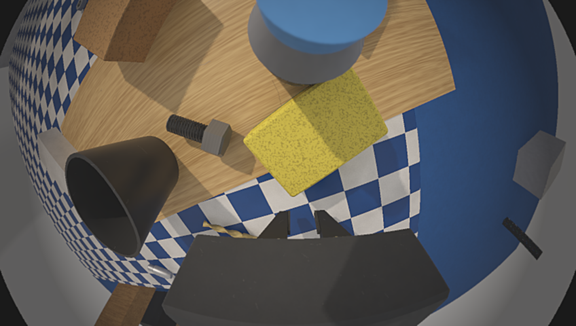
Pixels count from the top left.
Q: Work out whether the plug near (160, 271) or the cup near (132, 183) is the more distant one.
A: My answer is the plug.
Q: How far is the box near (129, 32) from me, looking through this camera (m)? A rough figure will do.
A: Estimated at 0.08 meters.
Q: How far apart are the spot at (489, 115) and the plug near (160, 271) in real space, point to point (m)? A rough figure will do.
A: That's roughly 1.86 meters.
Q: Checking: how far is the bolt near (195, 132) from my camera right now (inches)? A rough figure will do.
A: It's 5 inches away.
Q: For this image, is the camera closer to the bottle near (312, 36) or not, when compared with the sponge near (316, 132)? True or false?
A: true
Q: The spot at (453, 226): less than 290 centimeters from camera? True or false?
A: true
